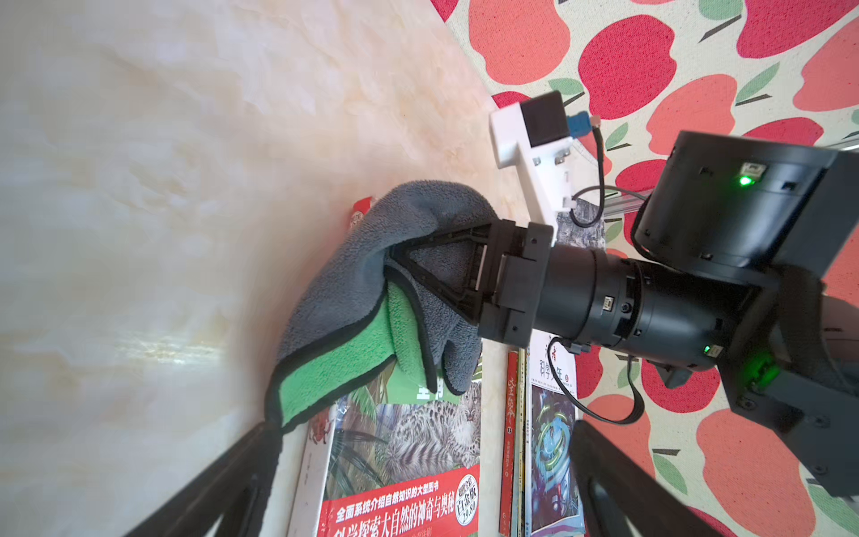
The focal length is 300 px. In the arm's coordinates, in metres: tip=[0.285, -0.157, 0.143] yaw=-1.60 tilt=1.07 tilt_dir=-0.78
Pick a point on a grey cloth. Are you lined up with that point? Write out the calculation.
Grey cloth: pixel (422, 207)
Where the gripper would land if lowered straight down: (280, 398)
Error right in the image ≈ 0.055 m
Error up in the image ≈ 0.103 m
Image right, in the arm's axes = (cos(yaw), sin(yaw)) = (cos(-1.60), sin(-1.60)) = (-0.029, -1.000)
Image up, in the arm's axes = (-sin(yaw), cos(yaw)) = (1.000, -0.029)
Move = error right * image right + error up * image up = 0.055 * (-0.029, -1.000) + 0.103 * (1.000, -0.029) = (0.101, -0.058) m
New position = tip + move = (0.285, -0.157) + (0.101, -0.058) = (0.386, -0.215) m
Distance to move = sqrt(0.101^2 + (-0.058)^2) = 0.116 m
Lined up (within 0.02 m)? 0.116 >= 0.02, so no
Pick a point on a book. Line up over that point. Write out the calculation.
Book: pixel (553, 502)
Where the gripper would land if lowered straight down: (280, 398)
Error right in the image ≈ 0.389 m
Error up in the image ≈ -0.175 m
Image right, in the arm's axes = (cos(yaw), sin(yaw)) = (cos(-1.60), sin(-1.60)) = (-0.029, -1.000)
Image up, in the arm's axes = (-sin(yaw), cos(yaw)) = (1.000, -0.029)
Move = error right * image right + error up * image up = 0.389 * (-0.029, -1.000) + (-0.175) * (1.000, -0.029) = (-0.186, -0.384) m
New position = tip + move = (0.285, -0.157) + (-0.186, -0.384) = (0.099, -0.541) m
Distance to move = sqrt((-0.186)^2 + (-0.384)^2) = 0.427 m
Already lined up (within 0.02 m)? 0.427 >= 0.02, so no
